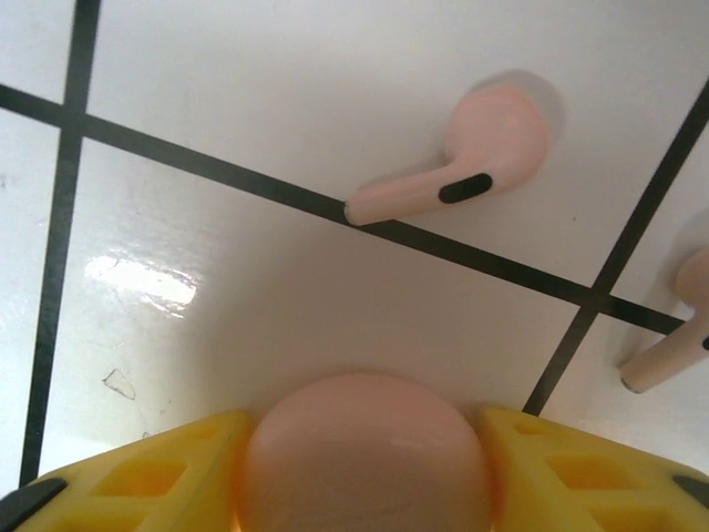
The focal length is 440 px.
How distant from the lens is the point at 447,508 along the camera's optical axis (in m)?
0.079

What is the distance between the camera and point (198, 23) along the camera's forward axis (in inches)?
2.70

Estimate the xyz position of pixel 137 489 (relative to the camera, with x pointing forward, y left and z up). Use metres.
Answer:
(0.072, 0.036, -0.036)

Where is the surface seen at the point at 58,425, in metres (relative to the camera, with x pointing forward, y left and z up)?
(0.095, 0.065, -0.034)

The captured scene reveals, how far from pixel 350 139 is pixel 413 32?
0.75 inches

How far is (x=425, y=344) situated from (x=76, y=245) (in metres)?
0.069

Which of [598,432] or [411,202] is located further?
[598,432]

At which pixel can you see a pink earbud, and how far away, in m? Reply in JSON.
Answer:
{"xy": [487, 156], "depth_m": 0.066}

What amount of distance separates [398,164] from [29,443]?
0.329ft

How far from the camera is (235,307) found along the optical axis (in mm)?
85

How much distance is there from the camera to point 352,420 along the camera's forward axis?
7.8 centimetres

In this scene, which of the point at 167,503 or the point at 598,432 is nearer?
the point at 167,503

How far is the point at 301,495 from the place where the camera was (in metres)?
0.078

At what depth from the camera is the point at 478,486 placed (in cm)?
7.9

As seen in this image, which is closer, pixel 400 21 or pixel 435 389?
pixel 400 21

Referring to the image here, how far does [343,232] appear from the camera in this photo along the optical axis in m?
0.080

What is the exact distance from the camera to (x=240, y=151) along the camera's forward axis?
75 mm

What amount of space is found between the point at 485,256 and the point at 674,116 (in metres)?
0.038
